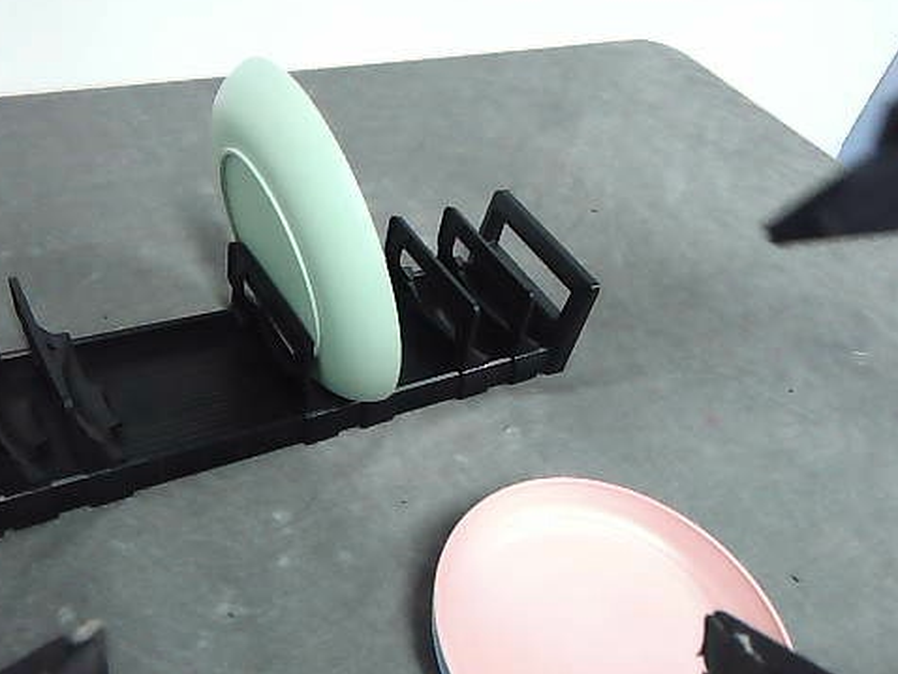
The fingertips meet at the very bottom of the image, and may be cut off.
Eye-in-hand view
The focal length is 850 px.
From the end effector fingertips to the dish rack at pixel [168, 391] it is 43.6 cm.
